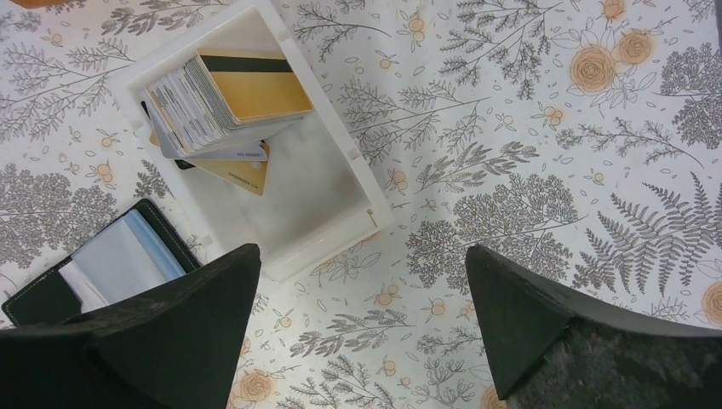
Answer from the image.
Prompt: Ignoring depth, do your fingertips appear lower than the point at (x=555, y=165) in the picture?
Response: yes

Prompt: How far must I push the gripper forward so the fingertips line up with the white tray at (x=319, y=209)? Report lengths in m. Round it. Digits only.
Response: 0.12

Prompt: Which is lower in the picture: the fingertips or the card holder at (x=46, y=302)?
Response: the card holder at (x=46, y=302)

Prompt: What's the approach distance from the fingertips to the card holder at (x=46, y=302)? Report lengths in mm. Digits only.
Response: 56

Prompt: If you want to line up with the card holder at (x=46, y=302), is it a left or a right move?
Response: left

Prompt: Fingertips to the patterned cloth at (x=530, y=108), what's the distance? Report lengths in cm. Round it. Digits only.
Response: 24

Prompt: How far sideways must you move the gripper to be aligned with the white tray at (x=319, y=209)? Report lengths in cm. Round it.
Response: 4 left

